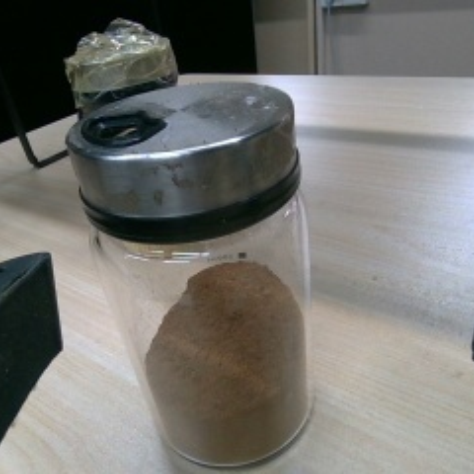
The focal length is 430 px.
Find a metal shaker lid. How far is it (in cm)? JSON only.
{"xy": [182, 153], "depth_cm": 8.2}
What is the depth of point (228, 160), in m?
0.085
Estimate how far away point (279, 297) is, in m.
0.109
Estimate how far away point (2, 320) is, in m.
0.071
